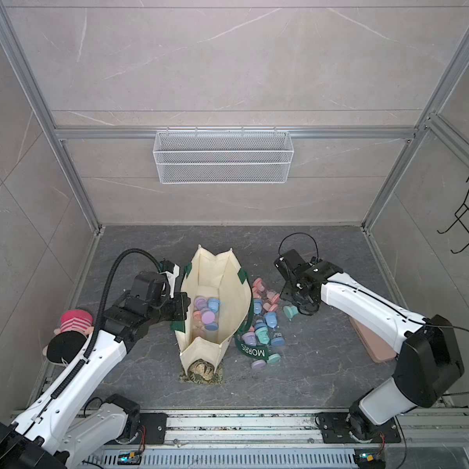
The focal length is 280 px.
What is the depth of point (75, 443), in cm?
49.3
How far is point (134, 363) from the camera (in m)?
0.866
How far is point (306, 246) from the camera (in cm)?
117.0
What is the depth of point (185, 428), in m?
0.767
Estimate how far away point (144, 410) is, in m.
0.791
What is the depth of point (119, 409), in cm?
64.1
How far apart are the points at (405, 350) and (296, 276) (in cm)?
26.6
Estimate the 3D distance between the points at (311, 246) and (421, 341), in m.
0.750
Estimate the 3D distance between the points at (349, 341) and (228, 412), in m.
0.441
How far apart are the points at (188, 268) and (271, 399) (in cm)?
43.7
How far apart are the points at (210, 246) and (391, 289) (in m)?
0.711
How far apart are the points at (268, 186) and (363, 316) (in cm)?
68.9
